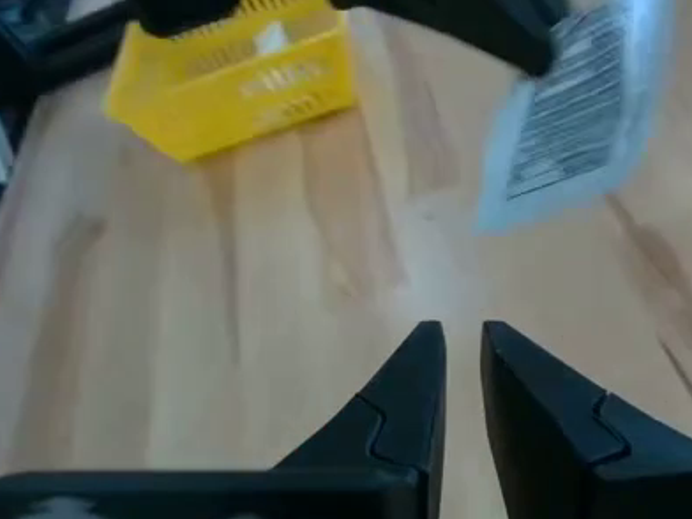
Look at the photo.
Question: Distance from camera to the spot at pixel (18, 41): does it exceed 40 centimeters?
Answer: Yes

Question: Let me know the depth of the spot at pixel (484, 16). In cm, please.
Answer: Around 14.0 centimeters

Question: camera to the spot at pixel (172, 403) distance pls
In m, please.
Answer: Around 0.279 meters

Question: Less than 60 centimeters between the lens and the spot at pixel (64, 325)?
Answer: Yes

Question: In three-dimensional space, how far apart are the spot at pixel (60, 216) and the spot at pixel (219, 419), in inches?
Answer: Around 8.7 inches

